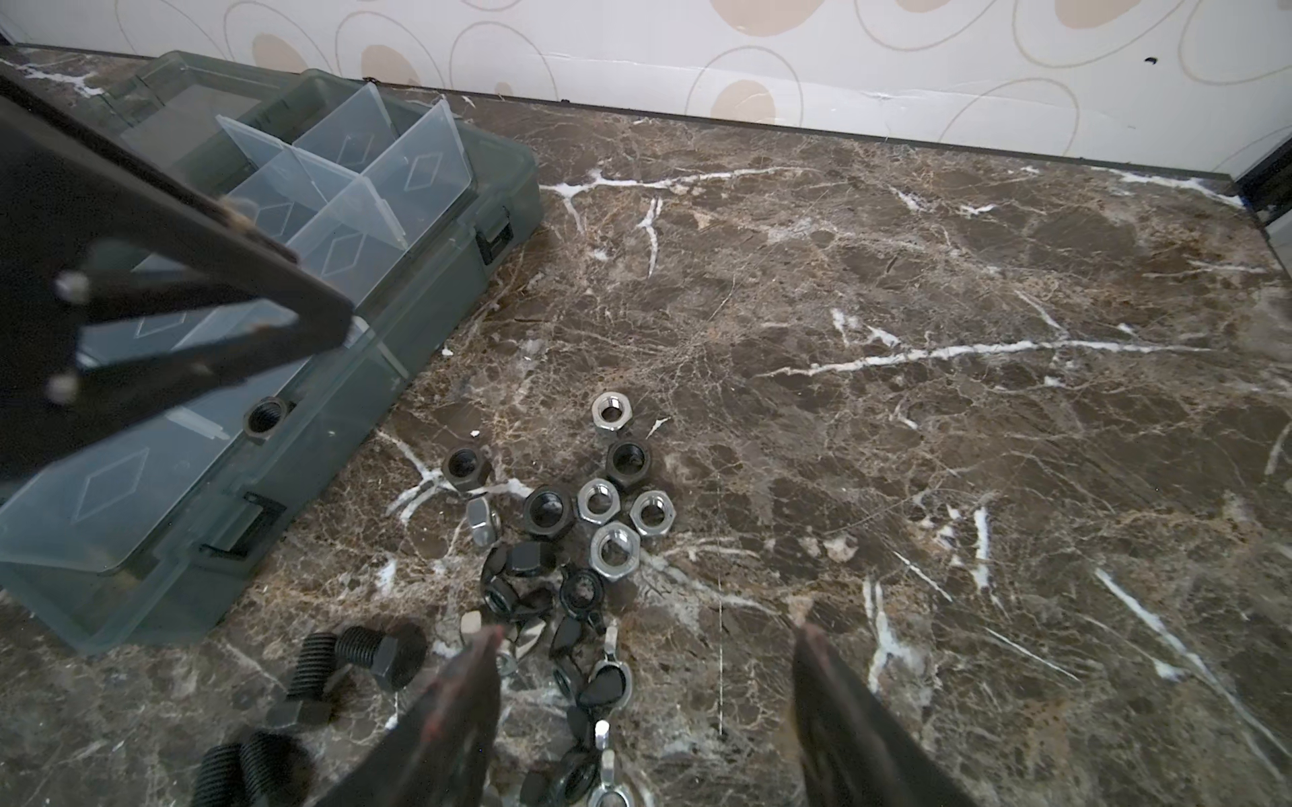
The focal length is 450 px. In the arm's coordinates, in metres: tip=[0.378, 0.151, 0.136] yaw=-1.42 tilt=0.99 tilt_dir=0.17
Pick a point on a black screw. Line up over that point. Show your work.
Black screw: at (387, 654)
Spot straight below the gripper: (649, 671)
Offset right in the image ≈ -0.109 m
Offset up in the image ≈ 0.004 m
Image right, in the arm's axes = (cos(yaw), sin(yaw)) = (cos(-1.42), sin(-1.42)) = (0.150, -0.989)
Image up, in the arm's axes = (-sin(yaw), cos(yaw)) = (0.989, 0.150)
Move = offset right × image right + offset up × image up = -0.109 × (0.150, -0.989) + 0.004 × (0.989, 0.150) = (-0.012, 0.108) m
Target = tip + move = (0.378, 0.151) + (-0.012, 0.108) = (0.366, 0.259) m
Distance to move = √((-0.012)² + 0.108²) = 0.109 m
Already lined up (within 0.02 m)? 0.109 ≥ 0.02, so no
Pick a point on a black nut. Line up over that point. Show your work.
Black nut: at (626, 455)
Spot straight below the gripper: (649, 671)
Offset right in the image ≈ -0.014 m
Offset up in the image ≈ 0.095 m
Image right, in the arm's axes = (cos(yaw), sin(yaw)) = (cos(-1.42), sin(-1.42)) = (0.150, -0.989)
Image up, in the arm's axes = (-sin(yaw), cos(yaw)) = (0.989, 0.150)
Move = offset right × image right + offset up × image up = -0.014 × (0.150, -0.989) + 0.095 × (0.989, 0.150) = (0.092, 0.028) m
Target = tip + move = (0.378, 0.151) + (0.092, 0.028) = (0.470, 0.179) m
Distance to move = √(0.092² + 0.028²) = 0.096 m
Already lined up (within 0.02 m)? 0.096 ≥ 0.02, so no
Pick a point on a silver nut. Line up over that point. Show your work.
Silver nut: at (599, 491)
Spot straight below the gripper: (649, 671)
Offset right in the image ≈ -0.027 m
Offset up in the image ≈ 0.077 m
Image right, in the arm's axes = (cos(yaw), sin(yaw)) = (cos(-1.42), sin(-1.42)) = (0.150, -0.989)
Image up, in the arm's axes = (-sin(yaw), cos(yaw)) = (0.989, 0.150)
Move = offset right × image right + offset up × image up = -0.027 × (0.150, -0.989) + 0.077 × (0.989, 0.150) = (0.072, 0.038) m
Target = tip + move = (0.378, 0.151) + (0.072, 0.038) = (0.450, 0.189) m
Distance to move = √(0.072² + 0.038²) = 0.081 m
Already lined up (within 0.02 m)? 0.081 ≥ 0.02, so no
